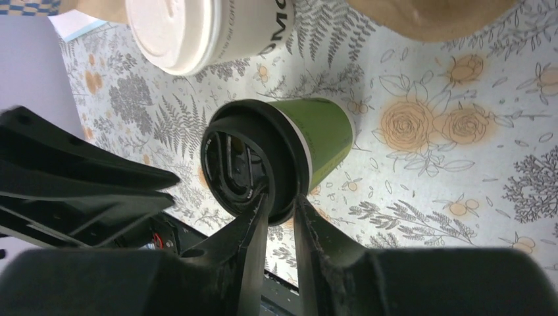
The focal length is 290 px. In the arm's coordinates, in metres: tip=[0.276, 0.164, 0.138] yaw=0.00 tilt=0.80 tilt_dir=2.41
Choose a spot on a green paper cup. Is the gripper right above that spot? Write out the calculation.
Green paper cup: at (276, 144)
Going straight down, the gripper lands at: (308, 178)
Offset right in the picture: about -0.018 m
Offset up in the picture: about 0.020 m
Picture right, in the arm's axes = (cos(yaw), sin(yaw)) = (cos(0.00), sin(0.00)) = (1.000, 0.000)
Picture up, in the arm's axes = (-sin(yaw), cos(yaw)) = (0.000, 1.000)
Move = offset right * picture right + offset up * picture up = -0.018 * (1.000, 0.000) + 0.020 * (0.000, 1.000) = (-0.018, 0.020) m
New position = tip + move = (0.276, 0.164) + (-0.018, 0.020) = (0.258, 0.184) m
Length of the move = sqrt((-0.018)^2 + 0.020^2) = 0.027 m
Lined up (within 0.02 m)? 0.027 >= 0.02, so no
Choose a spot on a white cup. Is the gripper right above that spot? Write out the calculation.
White cup: at (192, 33)
Going straight down, the gripper lands at: (308, 178)
Offset right in the picture: about -0.080 m
Offset up in the picture: about 0.082 m
Picture right, in the arm's axes = (cos(yaw), sin(yaw)) = (cos(0.00), sin(0.00)) = (1.000, 0.000)
Picture up, in the arm's axes = (-sin(yaw), cos(yaw)) = (0.000, 1.000)
Move = offset right * picture right + offset up * picture up = -0.080 * (1.000, 0.000) + 0.082 * (0.000, 1.000) = (-0.080, 0.082) m
New position = tip + move = (0.276, 0.164) + (-0.080, 0.082) = (0.196, 0.246) m
Length of the move = sqrt((-0.080)^2 + 0.082^2) = 0.115 m
Lined up (within 0.02 m)? 0.115 >= 0.02, so no
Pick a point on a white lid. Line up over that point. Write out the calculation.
White lid: at (173, 24)
Going straight down, the gripper lands at: (308, 178)
Offset right in the picture: about -0.100 m
Offset up in the picture: about 0.088 m
Picture right, in the arm's axes = (cos(yaw), sin(yaw)) = (cos(0.00), sin(0.00)) = (1.000, 0.000)
Picture up, in the arm's axes = (-sin(yaw), cos(yaw)) = (0.000, 1.000)
Move = offset right * picture right + offset up * picture up = -0.100 * (1.000, 0.000) + 0.088 * (0.000, 1.000) = (-0.100, 0.088) m
New position = tip + move = (0.276, 0.164) + (-0.100, 0.088) = (0.176, 0.252) m
Length of the move = sqrt((-0.100)^2 + 0.088^2) = 0.133 m
Lined up before moving (within 0.02 m)? 0.133 >= 0.02, so no
